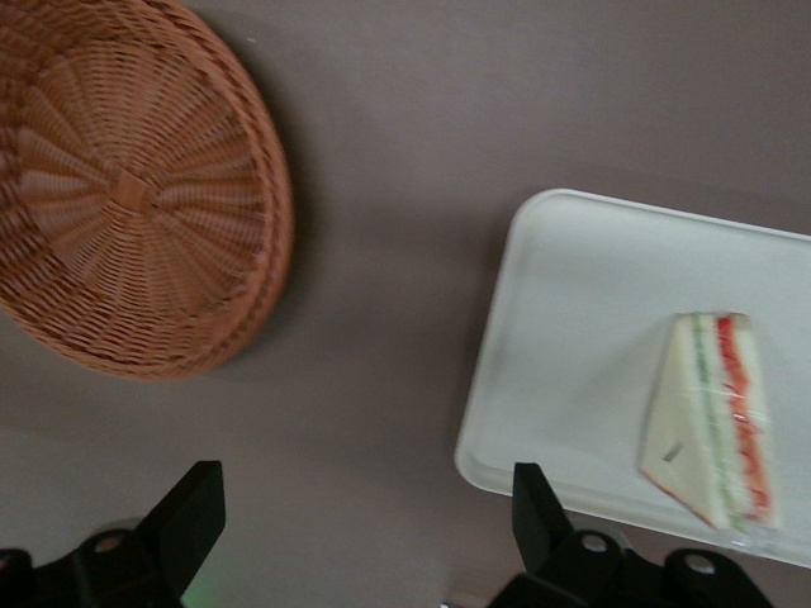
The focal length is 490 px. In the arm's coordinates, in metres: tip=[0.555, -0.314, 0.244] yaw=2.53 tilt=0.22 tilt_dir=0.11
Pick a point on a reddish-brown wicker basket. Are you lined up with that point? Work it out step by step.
Reddish-brown wicker basket: at (147, 208)
Going straight down, the gripper lands at: (440, 284)
Gap right in the picture ≈ -0.233 m
Gap up in the picture ≈ 0.061 m
Picture right, in the arm's axes = (cos(yaw), sin(yaw)) = (cos(2.53), sin(2.53)) = (-0.819, 0.574)
Picture up, in the arm's axes = (-sin(yaw), cos(yaw)) = (-0.574, -0.819)
Move = gap right · picture right + gap up · picture up = -0.233 · (-0.819, 0.574) + 0.061 · (-0.574, -0.819) = (0.156, -0.184) m
Target = tip + move = (0.555, -0.314) + (0.156, -0.184) = (0.711, -0.498) m
Distance to move = √(0.156² + (-0.184)²) = 0.241 m
Lined up (within 0.02 m)? 0.241 ≥ 0.02, so no
